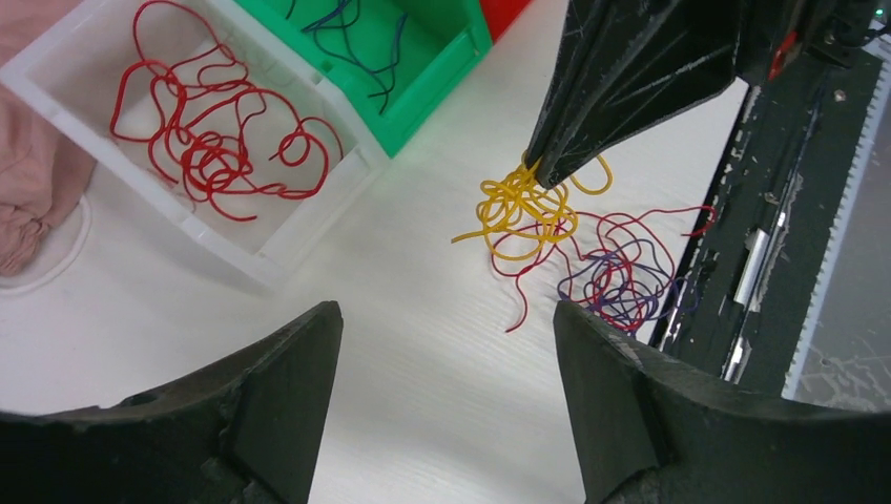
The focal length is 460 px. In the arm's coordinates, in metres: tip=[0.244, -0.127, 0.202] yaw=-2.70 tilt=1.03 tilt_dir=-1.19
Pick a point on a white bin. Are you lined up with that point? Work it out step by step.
White bin: pixel (63, 74)
Going straight down, the gripper lands at: (420, 316)
Error right in the image ~ -0.214 m
Error up in the image ~ 0.140 m
Image right, in the arm's axes = (cos(yaw), sin(yaw)) = (cos(-2.70), sin(-2.70)) = (-0.904, -0.427)
Image up, in the arm's axes = (-sin(yaw), cos(yaw)) = (0.427, -0.904)
Move = error right * image right + error up * image up = -0.214 * (-0.904, -0.427) + 0.140 * (0.427, -0.904) = (0.253, -0.035) m
New position = tip + move = (0.244, -0.127) + (0.253, -0.035) = (0.497, -0.162) m
Length of the move = sqrt(0.253**2 + (-0.035)**2) = 0.255 m
Lined up (within 0.02 m)? 0.255 >= 0.02, so no
